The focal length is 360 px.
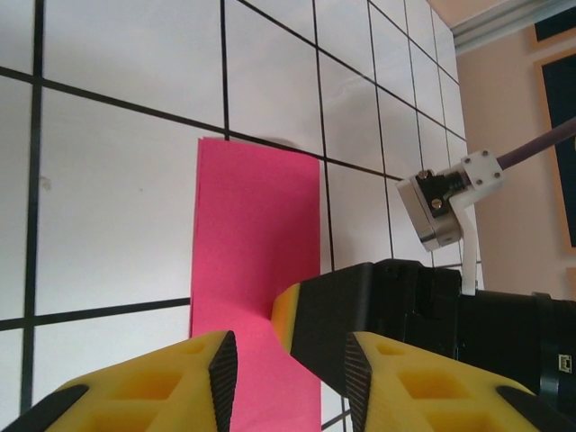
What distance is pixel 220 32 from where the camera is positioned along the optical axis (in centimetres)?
22.8

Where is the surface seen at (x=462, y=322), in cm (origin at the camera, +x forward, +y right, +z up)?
(16.5, 8.2, -4.9)

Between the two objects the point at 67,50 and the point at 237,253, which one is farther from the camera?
the point at 237,253

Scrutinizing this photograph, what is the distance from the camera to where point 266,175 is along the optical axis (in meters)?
0.232

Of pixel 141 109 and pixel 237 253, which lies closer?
pixel 141 109

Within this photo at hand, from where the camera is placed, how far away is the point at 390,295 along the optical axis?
6.44 inches

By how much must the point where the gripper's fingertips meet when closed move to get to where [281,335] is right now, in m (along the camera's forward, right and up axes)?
(0.091, -0.004, -0.027)

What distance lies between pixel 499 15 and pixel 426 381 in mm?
755

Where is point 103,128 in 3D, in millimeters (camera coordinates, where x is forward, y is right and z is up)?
(168, -87, 43)

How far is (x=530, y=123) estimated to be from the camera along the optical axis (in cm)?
59.4

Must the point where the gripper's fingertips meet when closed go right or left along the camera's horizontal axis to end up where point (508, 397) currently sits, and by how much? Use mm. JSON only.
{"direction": "right", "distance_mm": 36}

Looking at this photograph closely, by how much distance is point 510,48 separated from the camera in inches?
24.59

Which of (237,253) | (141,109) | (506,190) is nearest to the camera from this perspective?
(141,109)

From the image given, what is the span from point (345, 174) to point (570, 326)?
195mm

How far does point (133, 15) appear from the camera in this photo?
0.610 feet

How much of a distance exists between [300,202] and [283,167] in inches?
1.06

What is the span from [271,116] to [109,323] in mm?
167

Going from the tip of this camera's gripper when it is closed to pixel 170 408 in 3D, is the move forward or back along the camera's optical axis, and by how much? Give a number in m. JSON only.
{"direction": "back", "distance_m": 0.036}

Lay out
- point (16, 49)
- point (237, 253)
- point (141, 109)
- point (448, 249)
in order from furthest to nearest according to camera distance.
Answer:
point (448, 249) > point (237, 253) > point (141, 109) > point (16, 49)

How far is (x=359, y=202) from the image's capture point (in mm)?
324

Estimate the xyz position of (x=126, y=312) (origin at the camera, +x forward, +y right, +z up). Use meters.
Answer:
(0.164, -0.074, -0.044)

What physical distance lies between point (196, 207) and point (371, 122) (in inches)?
8.98

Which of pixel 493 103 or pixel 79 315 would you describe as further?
pixel 493 103

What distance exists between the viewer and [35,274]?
0.141 meters

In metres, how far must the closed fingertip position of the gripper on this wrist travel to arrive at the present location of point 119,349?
0.105

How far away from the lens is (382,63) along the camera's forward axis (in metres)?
0.397

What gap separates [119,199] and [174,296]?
5.6 centimetres
